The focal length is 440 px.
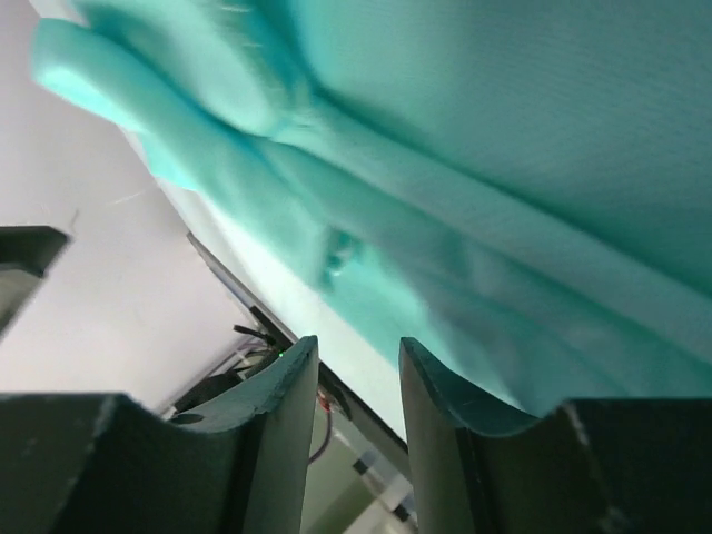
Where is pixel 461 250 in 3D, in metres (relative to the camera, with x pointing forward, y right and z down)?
(0.089, 0.028, -0.004)

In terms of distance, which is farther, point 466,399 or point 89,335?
point 89,335

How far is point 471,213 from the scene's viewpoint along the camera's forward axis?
0.078 metres

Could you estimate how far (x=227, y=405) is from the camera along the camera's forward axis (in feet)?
0.298

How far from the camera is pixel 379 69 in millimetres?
84

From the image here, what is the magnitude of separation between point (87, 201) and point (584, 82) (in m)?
0.671

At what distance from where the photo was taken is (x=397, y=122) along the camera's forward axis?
8.7 centimetres

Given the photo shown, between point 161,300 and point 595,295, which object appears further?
point 161,300

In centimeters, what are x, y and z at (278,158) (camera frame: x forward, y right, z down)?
(12.2, -1.5, -3.1)

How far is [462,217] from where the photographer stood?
0.264ft

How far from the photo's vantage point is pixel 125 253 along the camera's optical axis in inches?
26.47

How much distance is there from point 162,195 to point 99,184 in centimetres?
8.3

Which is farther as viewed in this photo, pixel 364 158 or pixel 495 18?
pixel 364 158

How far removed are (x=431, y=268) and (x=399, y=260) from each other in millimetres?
10

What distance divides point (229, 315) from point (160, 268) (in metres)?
0.160

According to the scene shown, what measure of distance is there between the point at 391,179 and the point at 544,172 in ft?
0.099

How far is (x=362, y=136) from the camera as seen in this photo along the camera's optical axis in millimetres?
91

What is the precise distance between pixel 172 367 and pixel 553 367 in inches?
32.23

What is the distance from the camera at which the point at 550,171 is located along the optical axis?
0.226ft

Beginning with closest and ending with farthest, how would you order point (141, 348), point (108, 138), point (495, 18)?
point (495, 18) → point (108, 138) → point (141, 348)

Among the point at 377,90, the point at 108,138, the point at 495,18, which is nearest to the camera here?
the point at 495,18

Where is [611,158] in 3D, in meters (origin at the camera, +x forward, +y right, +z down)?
(0.061, 0.042, -0.016)

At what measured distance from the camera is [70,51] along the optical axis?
0.171 metres
